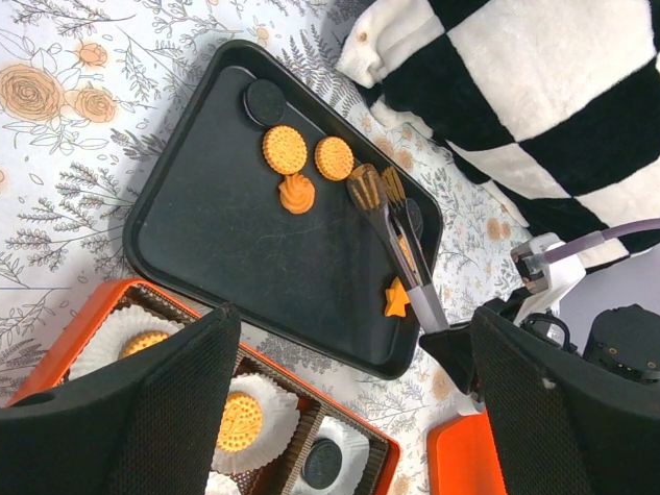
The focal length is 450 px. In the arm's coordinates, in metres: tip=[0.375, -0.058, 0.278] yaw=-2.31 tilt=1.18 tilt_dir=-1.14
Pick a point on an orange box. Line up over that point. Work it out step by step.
Orange box: at (116, 294)
Going straight down, the gripper lands at: (126, 316)
Gap right in the picture ≈ -0.019 m
Gap up in the picture ≈ 0.014 m
Picture right, in the arm's axes = (cos(yaw), sin(yaw)) = (cos(-2.31), sin(-2.31)) = (-0.674, -0.739)
Picture up, in the arm's axes = (-sin(yaw), cos(yaw)) = (0.739, -0.674)
Move = gap right × picture right + gap up × picture up = -0.019 × (-0.674, -0.739) + 0.014 × (0.739, -0.674) = (0.023, 0.005) m
New position = tip + move = (0.375, -0.058) + (0.023, 0.005) = (0.398, -0.053) m
Length of the move = √(0.023² + 0.005²) = 0.024 m
Lined up before moving (within 0.02 m)? 0.024 ≥ 0.02, so no
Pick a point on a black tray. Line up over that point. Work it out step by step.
Black tray: at (218, 244)
Going straight down, the gripper lands at: (126, 316)
Gap right in the picture ≈ 0.076 m
Gap up in the picture ≈ 0.065 m
Picture right, in the arm's axes = (cos(yaw), sin(yaw)) = (cos(-2.31), sin(-2.31)) = (-0.674, -0.739)
Picture up, in the arm's axes = (-sin(yaw), cos(yaw)) = (0.739, -0.674)
Move = gap right × picture right + gap up × picture up = 0.076 × (-0.674, -0.739) + 0.065 × (0.739, -0.674) = (-0.003, -0.100) m
New position = tip + move = (0.375, -0.058) + (-0.003, -0.100) = (0.372, -0.158) m
Length of the move = √((-0.003)² + (-0.100)²) = 0.100 m
Lined up before moving (within 0.02 m)? 0.100 ≥ 0.02, so no
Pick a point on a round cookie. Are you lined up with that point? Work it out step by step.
Round cookie: at (242, 414)
Going straight down, the gripper lands at: (126, 316)
Gap right in the picture ≈ 0.100 m
Gap up in the picture ≈ -0.082 m
Picture right, in the arm's axes = (cos(yaw), sin(yaw)) = (cos(-2.31), sin(-2.31)) = (-0.674, -0.739)
Picture up, in the arm's axes = (-sin(yaw), cos(yaw)) = (0.739, -0.674)
Move = gap right × picture right + gap up × picture up = 0.100 × (-0.674, -0.739) + (-0.082) × (0.739, -0.674) = (-0.128, -0.019) m
New position = tip + move = (0.375, -0.058) + (-0.128, -0.019) = (0.247, -0.077) m
Length of the move = √((-0.128)² + (-0.019)²) = 0.129 m
Lined up (within 0.02 m)? 0.129 ≥ 0.02, so no
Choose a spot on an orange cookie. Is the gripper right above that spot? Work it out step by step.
Orange cookie: at (285, 151)
Going straight down, the gripper lands at: (126, 316)
Gap right in the picture ≈ 0.134 m
Gap up in the picture ≈ 0.164 m
Picture right, in the arm's axes = (cos(yaw), sin(yaw)) = (cos(-2.31), sin(-2.31)) = (-0.674, -0.739)
Picture up, in the arm's axes = (-sin(yaw), cos(yaw)) = (0.739, -0.674)
Move = gap right × picture right + gap up × picture up = 0.134 × (-0.674, -0.739) + 0.164 × (0.739, -0.674) = (0.031, -0.210) m
New position = tip + move = (0.375, -0.058) + (0.031, -0.210) = (0.406, -0.268) m
Length of the move = √(0.031² + (-0.210)²) = 0.212 m
Lined up (within 0.02 m)? 0.212 ≥ 0.02, so no
